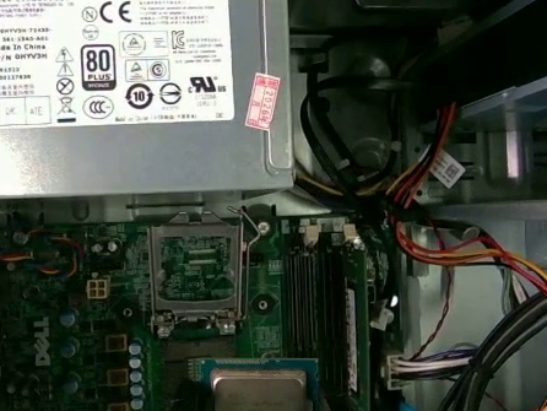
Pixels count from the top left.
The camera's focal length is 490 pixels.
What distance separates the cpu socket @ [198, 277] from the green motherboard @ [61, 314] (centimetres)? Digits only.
7.6
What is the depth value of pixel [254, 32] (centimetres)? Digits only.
13.2
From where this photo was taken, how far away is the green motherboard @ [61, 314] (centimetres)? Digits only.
25.1
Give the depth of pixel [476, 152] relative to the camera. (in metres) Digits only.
0.304
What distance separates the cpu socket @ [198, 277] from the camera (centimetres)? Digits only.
26.6
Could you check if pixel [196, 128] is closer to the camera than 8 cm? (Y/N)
N
